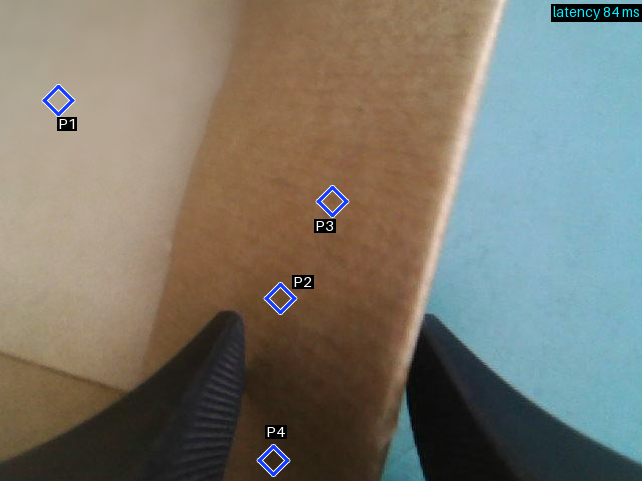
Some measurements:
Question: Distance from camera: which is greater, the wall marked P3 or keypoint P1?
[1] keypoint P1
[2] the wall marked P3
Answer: 1

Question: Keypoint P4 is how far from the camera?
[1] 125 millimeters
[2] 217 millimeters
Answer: 1

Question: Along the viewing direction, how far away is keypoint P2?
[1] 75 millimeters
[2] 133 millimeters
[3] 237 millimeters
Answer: 2

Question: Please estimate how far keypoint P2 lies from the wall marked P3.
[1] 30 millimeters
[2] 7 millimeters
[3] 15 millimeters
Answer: 1

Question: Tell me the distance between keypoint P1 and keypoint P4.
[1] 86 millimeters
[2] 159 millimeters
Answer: 2

